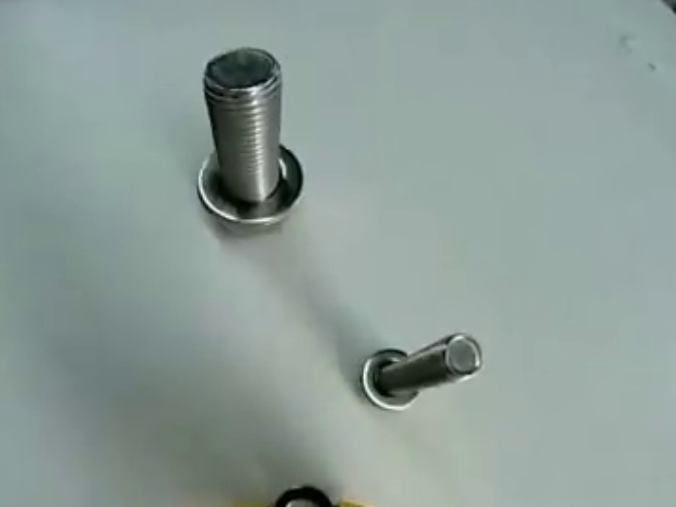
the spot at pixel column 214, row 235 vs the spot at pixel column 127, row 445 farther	The spot at pixel column 214, row 235
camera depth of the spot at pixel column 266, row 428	5in
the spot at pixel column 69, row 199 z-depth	6in
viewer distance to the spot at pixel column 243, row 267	6in
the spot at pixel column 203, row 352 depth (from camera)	5in
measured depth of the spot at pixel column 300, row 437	5in
